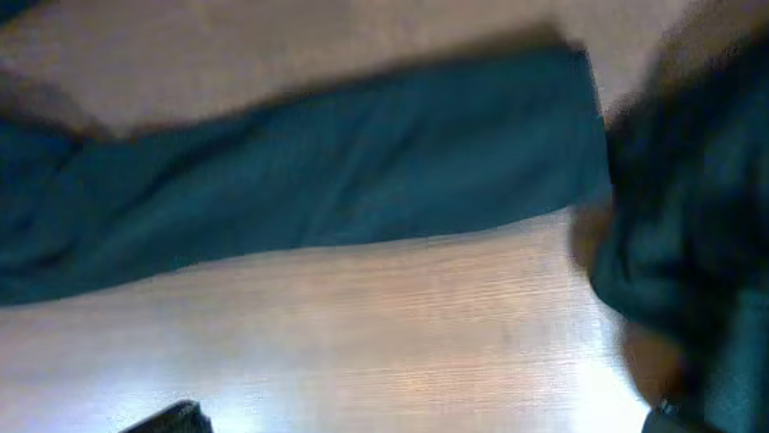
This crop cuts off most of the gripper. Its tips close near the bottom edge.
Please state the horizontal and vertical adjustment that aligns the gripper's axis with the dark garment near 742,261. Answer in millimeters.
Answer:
To center the dark garment near 742,261 on the tool axis, the gripper moves 154mm right and 24mm down.
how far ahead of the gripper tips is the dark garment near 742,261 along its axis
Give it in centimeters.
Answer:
That'd be 13.4cm.
